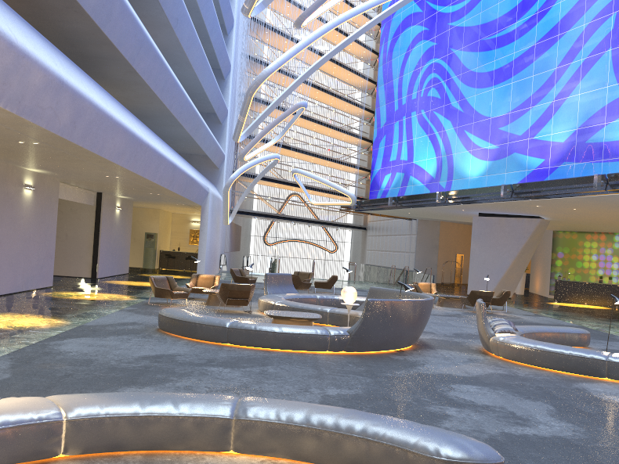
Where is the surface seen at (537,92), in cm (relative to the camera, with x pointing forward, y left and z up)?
(2807, -907, 554)

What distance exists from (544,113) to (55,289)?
1929 centimetres

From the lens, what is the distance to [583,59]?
25743mm

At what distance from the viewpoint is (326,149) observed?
55.3 meters

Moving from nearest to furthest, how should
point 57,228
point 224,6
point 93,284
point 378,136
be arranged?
point 93,284, point 57,228, point 224,6, point 378,136

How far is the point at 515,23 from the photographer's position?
2989 cm

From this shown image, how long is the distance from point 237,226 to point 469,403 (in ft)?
150

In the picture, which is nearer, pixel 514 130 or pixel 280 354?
pixel 280 354

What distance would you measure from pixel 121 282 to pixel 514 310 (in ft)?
48.4

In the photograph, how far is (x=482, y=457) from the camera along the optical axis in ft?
16.4

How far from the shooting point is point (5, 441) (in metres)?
4.92

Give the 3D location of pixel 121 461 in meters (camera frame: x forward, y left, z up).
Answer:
(5.41, 1.48, -1.82)

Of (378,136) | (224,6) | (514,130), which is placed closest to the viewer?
(514,130)

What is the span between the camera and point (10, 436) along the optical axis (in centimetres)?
496

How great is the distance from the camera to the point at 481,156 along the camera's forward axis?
3152 centimetres

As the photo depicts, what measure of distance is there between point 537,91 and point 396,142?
12.5 metres

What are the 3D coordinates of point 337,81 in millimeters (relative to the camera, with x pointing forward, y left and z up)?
(56236, -2219, 12084)

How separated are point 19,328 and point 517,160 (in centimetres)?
2213

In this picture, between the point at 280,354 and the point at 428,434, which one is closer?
the point at 428,434

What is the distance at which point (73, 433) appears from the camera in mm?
5293

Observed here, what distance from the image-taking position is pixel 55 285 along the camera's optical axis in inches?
878

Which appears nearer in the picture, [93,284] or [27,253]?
[27,253]

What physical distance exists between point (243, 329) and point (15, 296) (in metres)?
9.12
